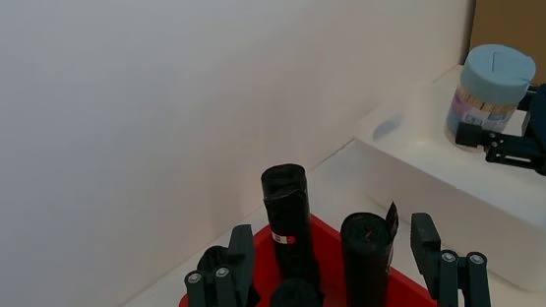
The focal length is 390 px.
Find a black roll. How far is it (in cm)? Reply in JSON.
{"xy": [368, 233], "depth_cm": 33.4}
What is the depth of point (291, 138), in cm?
59.4
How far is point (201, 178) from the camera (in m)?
0.495
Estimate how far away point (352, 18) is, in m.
0.601
